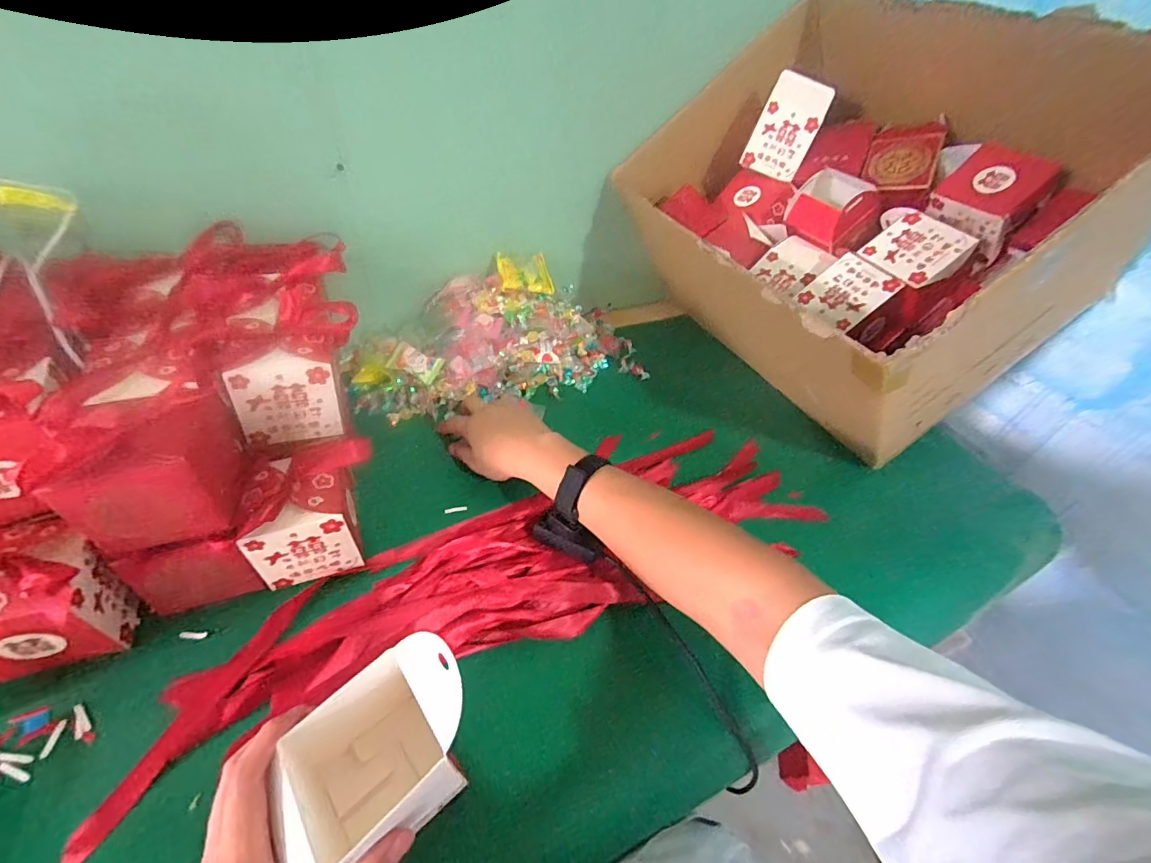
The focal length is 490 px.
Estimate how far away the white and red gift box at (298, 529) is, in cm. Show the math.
Edge pixels: (235, 545), (357, 512)
Actual size ≈ 11.5 cm
Size in pixels = √((357 − 235)² + (545 − 512)²) = 126 px
Distance = focal length × actual size / size in pixels = 490 × 11.5 / 126 = 44.7 cm
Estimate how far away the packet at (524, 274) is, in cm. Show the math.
Edge pixels: (496, 273), (550, 275)
Actual size ≈ 7.5 cm
Size in pixels = √((550 − 496)² + (275 − 273)²) = 54 px
Distance = focal length × actual size / size in pixels = 490 × 7.5 / 54 = 68.1 cm
